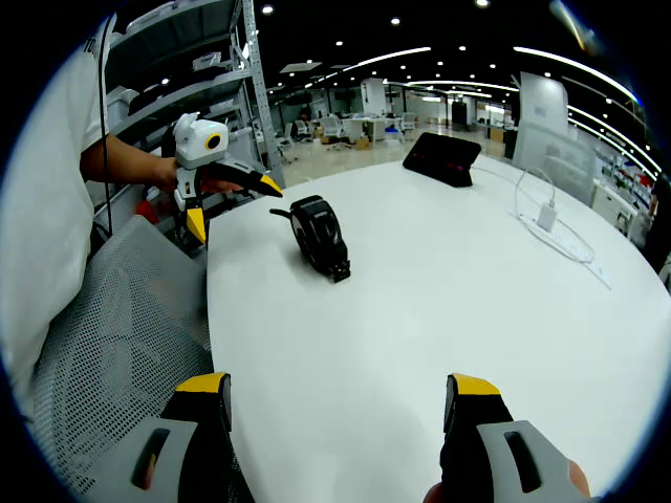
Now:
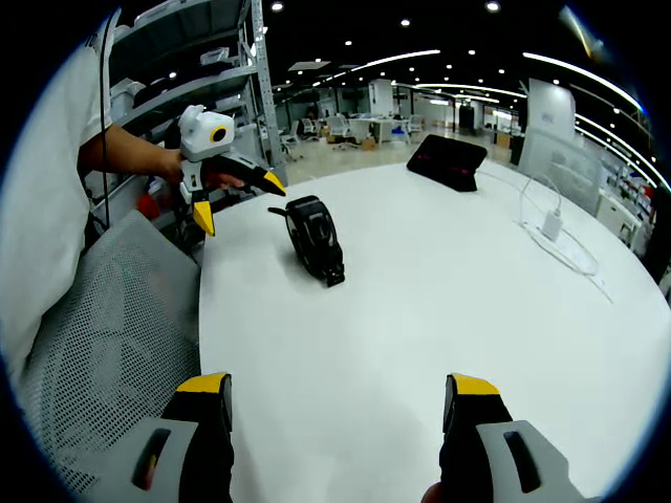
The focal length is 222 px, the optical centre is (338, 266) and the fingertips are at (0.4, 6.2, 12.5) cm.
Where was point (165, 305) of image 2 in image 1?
[172, 308]
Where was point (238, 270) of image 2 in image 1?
[243, 271]
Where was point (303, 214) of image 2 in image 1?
[308, 213]
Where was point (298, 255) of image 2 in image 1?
[303, 253]
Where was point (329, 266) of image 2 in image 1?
[335, 263]
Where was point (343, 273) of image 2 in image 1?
[348, 268]
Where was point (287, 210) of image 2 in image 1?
[292, 210]
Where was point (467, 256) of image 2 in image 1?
[466, 249]
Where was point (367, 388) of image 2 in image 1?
[368, 388]
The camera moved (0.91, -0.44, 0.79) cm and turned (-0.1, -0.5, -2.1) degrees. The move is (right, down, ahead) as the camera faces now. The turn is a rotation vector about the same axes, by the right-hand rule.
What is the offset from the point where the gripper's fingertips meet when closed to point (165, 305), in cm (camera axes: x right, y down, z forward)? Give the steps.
Same point in image 1: (172, 308)
Lens distortion: too large to triangulate
Depth ≈ 22.0 cm
Right of the camera ≈ -22.5 cm
Down from the camera ≈ 5.0 cm
Offset = (right, down, depth) - fingertips = (-22.5, 5.0, 22.0) - (0.4, 6.2, 12.5) = (-22.9, -1.2, 9.5) cm
Would closing now pinch that exact spot? no
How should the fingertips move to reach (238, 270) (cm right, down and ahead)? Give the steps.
Same point in image 1: (243, 271)
Lens distortion: small
Corrected for the turn = (243, 271) rotated by (0.1, 0.5, 2.1) degrees = (245, 267)
Shift in x = 245 - 238 = 7 px, too small to triangulate
Depth ≈ 30.4 cm
Right of the camera ≈ -14.8 cm
Down from the camera ≈ 0.6 cm
Offset = (right, down, depth) - fingertips = (-14.8, 0.6, 30.4) - (0.4, 6.2, 12.5) = (-15.2, -5.6, 17.9) cm
Would closing now pinch that exact spot? no
